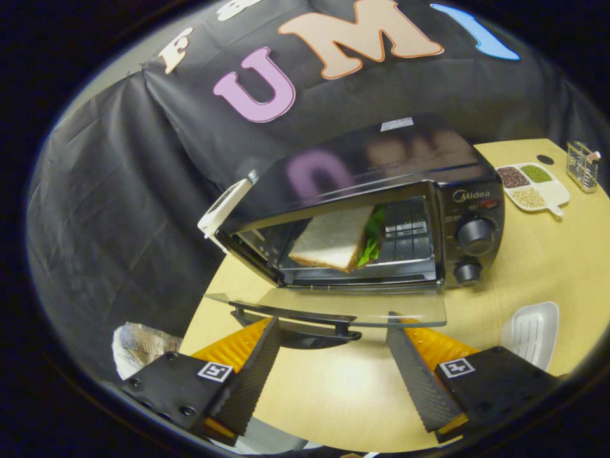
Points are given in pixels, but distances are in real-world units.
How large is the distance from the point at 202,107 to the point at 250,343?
2.881ft

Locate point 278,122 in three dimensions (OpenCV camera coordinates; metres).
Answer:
(-0.098, -0.394, 0.591)

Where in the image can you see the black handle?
[296,322]

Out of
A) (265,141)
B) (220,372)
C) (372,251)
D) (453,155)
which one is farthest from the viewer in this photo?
(265,141)

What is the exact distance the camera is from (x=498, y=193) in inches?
3.73

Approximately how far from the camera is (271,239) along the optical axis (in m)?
0.326

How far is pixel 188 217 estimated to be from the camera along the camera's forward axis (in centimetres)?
80.0

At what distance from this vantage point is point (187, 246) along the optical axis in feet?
2.588

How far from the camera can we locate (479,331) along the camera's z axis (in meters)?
0.152

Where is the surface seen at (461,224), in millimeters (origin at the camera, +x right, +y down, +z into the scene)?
(117, -6, 125)

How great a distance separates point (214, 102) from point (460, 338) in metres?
0.961

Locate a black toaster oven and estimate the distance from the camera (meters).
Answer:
[368, 191], 0.150 meters

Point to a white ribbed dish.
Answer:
(531,331)

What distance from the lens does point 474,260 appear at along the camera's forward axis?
14.7 centimetres

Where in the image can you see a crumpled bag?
(136, 347)

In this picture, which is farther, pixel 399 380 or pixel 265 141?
pixel 265 141

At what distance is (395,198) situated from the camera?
0.143m

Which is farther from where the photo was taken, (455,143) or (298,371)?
(298,371)

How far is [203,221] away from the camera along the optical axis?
54.1 cm

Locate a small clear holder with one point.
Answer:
(582, 165)

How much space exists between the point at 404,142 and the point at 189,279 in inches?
36.27

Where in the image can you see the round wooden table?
(560,266)

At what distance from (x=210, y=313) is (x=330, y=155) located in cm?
51.2
